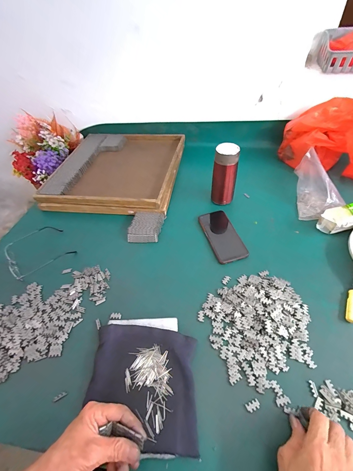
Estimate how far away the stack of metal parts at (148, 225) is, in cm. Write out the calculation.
Opposite edges: (128, 227), (162, 227)
Real size parallel to the image plane ≈ 9.1 cm
Size in the image = 162 − 128 = 34 px
Focal length ≈ 220 px
Depth = focal length × real size / size in the image = 220 × 9.1 / 34 = 58.9 cm
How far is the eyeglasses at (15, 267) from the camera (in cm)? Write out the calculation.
Opposite edges: (6, 259), (63, 230)
Real size parallel to the image plane ≈ 16.6 cm
Size in the image = √((63 − 6)² + (259 − 230)²) = 64 px
Depth = focal length × real size / size in the image = 220 × 16.6 / 64 = 57.1 cm
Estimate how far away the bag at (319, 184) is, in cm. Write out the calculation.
Opposite edges: (310, 148), (343, 206)
Real size parallel to the image plane ≈ 18.2 cm
Size in the image = √((343 − 310)² + (206 − 148)²) = 67 px
Depth = focal length × real size / size in the image = 220 × 18.2 / 67 = 59.8 cm
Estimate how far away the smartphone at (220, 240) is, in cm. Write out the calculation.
Opposite edges: (211, 212), (235, 261)
Real size parallel to the image plane ≈ 14.1 cm
Size in the image = √((235 − 211)² + (261 − 212)²) = 55 px
Depth = focal length × real size / size in the image = 220 × 14.1 / 55 = 56.4 cm
